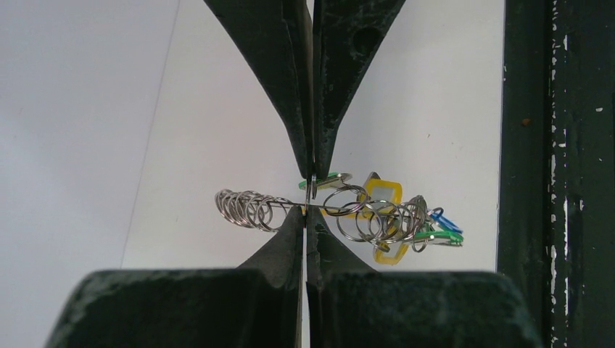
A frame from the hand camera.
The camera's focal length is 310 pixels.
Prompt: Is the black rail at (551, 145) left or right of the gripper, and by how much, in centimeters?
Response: It comes to 22.0 centimeters to the right.

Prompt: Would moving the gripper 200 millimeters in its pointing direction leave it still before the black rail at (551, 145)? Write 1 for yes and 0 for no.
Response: 0

